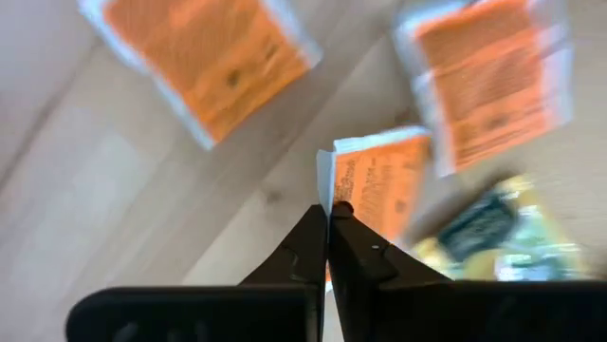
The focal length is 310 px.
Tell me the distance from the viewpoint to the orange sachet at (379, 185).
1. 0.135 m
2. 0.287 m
1. 0.135 m
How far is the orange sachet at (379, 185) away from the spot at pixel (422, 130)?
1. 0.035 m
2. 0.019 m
1. 0.035 m
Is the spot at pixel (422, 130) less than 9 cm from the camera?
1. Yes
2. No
2. No
